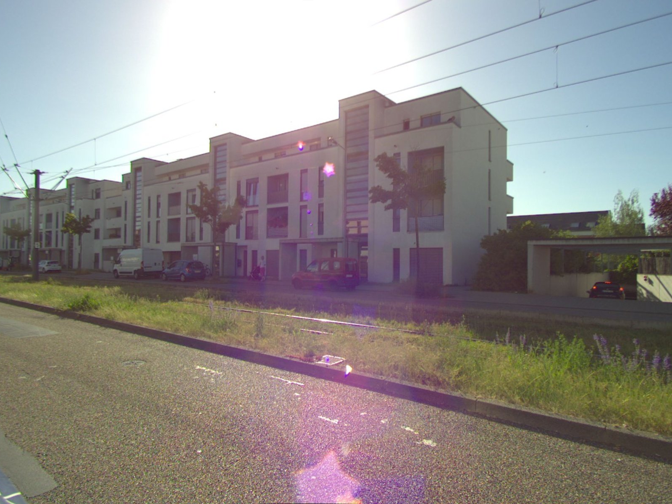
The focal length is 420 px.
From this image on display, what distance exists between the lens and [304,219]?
33167 mm

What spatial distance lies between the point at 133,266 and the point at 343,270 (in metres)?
20.8

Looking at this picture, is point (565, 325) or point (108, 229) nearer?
point (565, 325)

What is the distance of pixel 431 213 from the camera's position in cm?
2829

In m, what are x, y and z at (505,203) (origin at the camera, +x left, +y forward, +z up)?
(-13.85, 35.35, 3.85)

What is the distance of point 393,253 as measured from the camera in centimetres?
2845

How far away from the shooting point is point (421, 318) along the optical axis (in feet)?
34.7

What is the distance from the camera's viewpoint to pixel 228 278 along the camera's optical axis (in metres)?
33.9

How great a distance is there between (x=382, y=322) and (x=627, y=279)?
34445 mm

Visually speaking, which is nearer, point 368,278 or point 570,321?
point 570,321

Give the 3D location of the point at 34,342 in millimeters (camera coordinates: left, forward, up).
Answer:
(5341, 7122, -1551)

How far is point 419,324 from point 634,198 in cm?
5425

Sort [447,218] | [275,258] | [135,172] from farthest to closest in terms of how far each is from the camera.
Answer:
[135,172] > [275,258] > [447,218]

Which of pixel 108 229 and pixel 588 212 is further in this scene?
pixel 588 212

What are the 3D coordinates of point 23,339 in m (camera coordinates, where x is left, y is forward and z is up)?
(5.69, 7.32, -1.55)

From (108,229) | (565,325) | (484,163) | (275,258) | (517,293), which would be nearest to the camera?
(565,325)

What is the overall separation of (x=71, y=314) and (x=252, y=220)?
2718cm

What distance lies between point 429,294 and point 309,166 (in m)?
17.5

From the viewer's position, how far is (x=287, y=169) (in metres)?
34.2

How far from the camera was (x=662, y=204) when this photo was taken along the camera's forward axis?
2728 centimetres

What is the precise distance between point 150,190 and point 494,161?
119 feet

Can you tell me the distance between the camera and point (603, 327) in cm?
1030

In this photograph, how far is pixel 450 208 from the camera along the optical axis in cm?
2605
